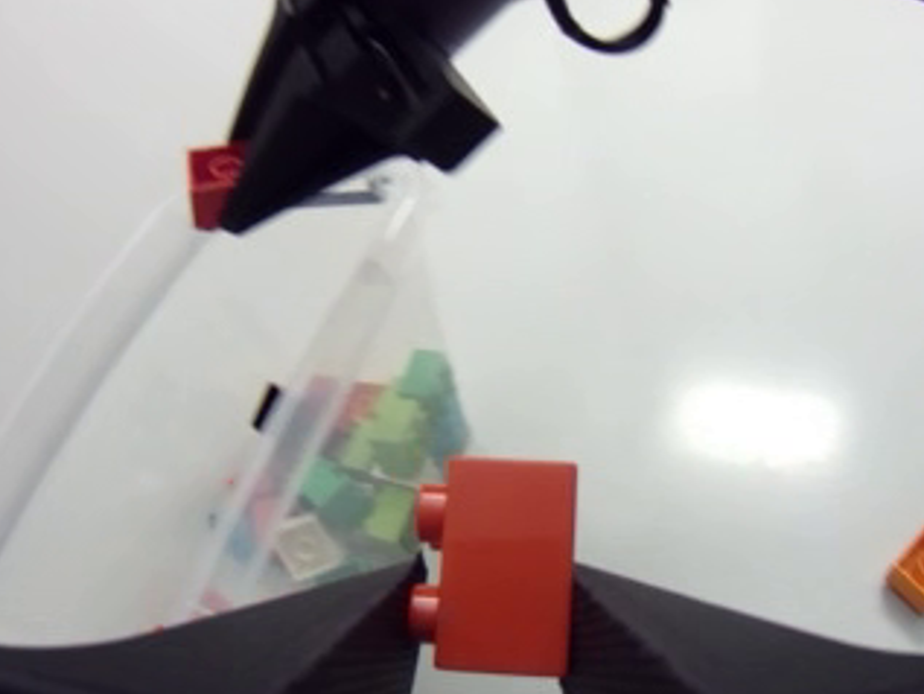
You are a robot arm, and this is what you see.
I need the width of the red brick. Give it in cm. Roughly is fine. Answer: 2 cm
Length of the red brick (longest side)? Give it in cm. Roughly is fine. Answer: 3 cm
